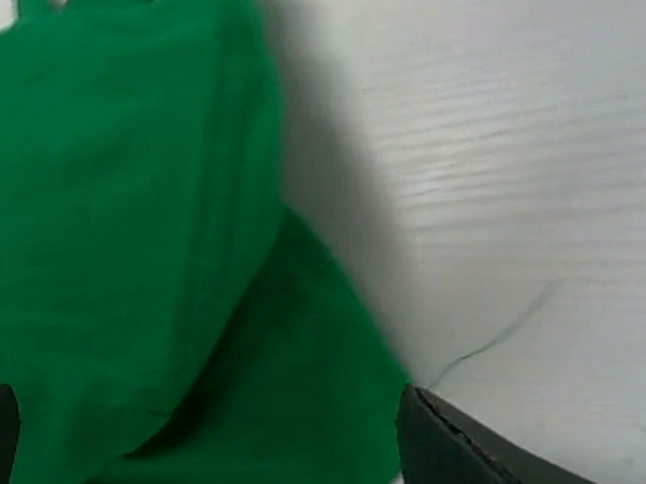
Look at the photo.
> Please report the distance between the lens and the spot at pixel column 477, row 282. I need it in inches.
9
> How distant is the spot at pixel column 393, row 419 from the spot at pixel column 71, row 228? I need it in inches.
4
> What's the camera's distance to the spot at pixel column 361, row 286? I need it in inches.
9
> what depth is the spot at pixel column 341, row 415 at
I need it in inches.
9
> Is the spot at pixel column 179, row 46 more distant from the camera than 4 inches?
Yep
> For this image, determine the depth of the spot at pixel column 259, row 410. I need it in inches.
8
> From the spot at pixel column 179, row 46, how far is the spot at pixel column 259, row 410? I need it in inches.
4
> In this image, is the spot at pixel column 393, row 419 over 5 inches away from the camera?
Yep
